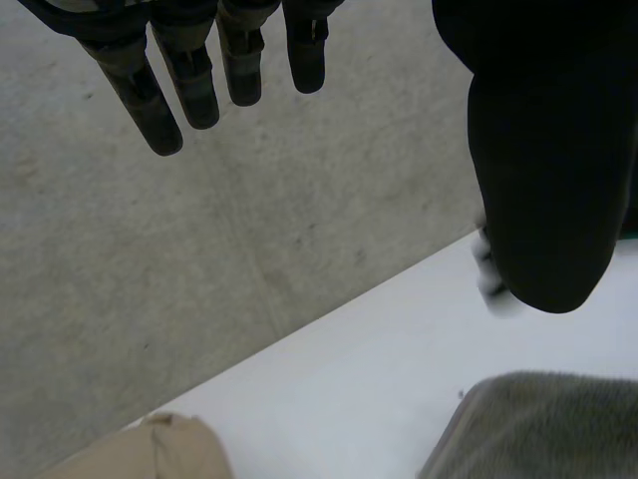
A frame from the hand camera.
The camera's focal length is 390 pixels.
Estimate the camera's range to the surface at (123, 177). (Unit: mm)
611 mm

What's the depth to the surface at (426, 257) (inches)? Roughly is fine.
34 in

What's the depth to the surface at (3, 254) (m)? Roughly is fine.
0.54 m

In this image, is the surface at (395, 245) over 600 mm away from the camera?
yes

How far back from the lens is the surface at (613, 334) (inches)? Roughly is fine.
15 in

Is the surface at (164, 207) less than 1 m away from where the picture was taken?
yes

